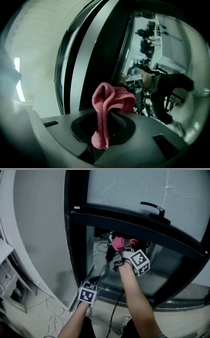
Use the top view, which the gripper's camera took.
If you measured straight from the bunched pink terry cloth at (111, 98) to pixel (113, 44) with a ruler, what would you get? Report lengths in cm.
It's about 10.6 cm.
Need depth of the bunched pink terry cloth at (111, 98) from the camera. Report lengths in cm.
The bunched pink terry cloth at (111, 98) sits about 9.3 cm away.
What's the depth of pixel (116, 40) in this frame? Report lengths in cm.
Maybe 8.1 cm.
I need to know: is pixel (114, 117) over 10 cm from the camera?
no
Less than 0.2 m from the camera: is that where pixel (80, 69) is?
yes
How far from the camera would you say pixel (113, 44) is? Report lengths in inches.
3.2 in.
